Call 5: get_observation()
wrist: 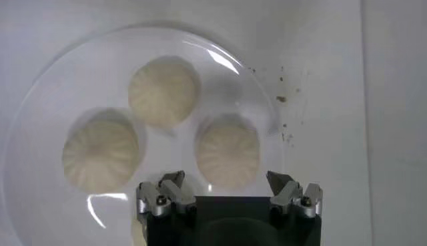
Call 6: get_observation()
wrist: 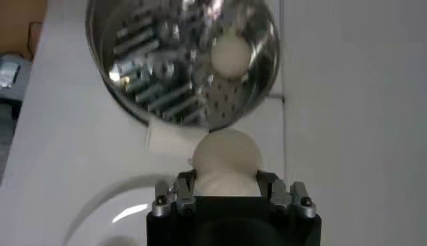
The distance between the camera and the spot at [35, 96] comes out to 44.6 centimetres.
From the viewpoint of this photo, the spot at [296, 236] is 13.1 centimetres away.
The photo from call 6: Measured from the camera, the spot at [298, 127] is 54.8 centimetres away.
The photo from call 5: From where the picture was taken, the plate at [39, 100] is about 23.6 centimetres away.
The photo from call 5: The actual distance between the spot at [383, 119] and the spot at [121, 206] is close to 39.0 centimetres.
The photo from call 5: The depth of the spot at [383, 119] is 33.2 centimetres.
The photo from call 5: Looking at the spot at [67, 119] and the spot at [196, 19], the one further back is the spot at [196, 19].
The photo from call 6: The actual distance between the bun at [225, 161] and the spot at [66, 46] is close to 47.9 centimetres.
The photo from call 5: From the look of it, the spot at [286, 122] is 30.8 centimetres from the camera.
